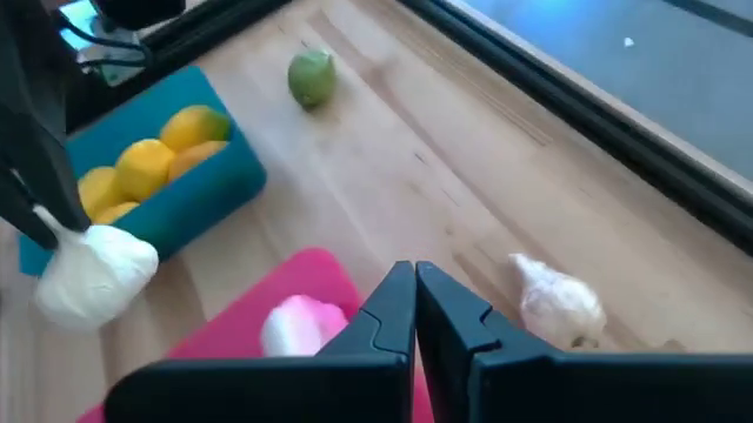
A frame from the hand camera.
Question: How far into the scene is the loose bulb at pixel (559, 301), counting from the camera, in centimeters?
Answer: The loose bulb at pixel (559, 301) sits about 20.6cm away.

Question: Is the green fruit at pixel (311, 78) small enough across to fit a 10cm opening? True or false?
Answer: true

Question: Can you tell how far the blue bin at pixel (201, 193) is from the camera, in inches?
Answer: Looks like 11.8in.

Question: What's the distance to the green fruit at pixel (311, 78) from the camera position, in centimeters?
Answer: The depth is 35.3cm.

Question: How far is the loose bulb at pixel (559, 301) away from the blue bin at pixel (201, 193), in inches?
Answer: Approximately 10.4in.

